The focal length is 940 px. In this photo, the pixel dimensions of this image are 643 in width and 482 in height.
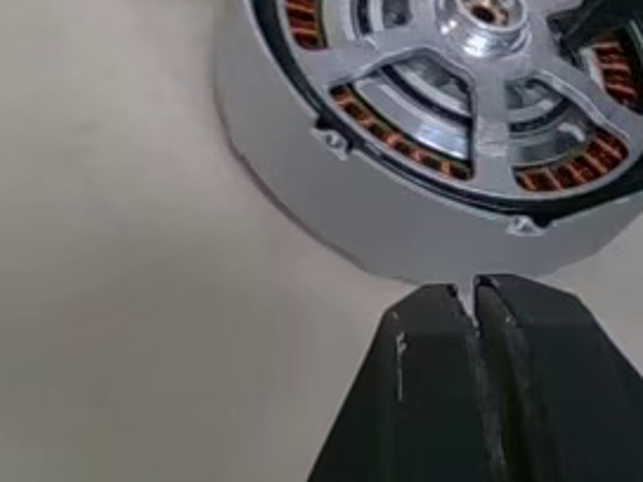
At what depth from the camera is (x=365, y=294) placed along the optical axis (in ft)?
0.535

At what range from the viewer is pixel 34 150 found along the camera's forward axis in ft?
0.506

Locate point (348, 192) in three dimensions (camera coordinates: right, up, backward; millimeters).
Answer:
(5, 8, -155)

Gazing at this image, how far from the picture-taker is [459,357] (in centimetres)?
7.9

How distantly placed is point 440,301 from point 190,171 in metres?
0.084

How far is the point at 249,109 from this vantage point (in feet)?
0.529

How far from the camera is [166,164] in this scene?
16.1cm

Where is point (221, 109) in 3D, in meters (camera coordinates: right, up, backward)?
(-0.018, 0.024, -0.171)

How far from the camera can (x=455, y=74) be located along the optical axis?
16.6cm

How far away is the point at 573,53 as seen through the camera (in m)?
0.178

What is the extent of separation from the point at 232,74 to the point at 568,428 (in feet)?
0.360

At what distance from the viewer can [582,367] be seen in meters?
0.076

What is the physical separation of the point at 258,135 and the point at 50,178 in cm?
3.5

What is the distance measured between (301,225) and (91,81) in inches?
1.77

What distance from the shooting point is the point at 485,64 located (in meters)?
0.169

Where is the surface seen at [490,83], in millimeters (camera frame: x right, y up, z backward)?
(31, 29, -167)
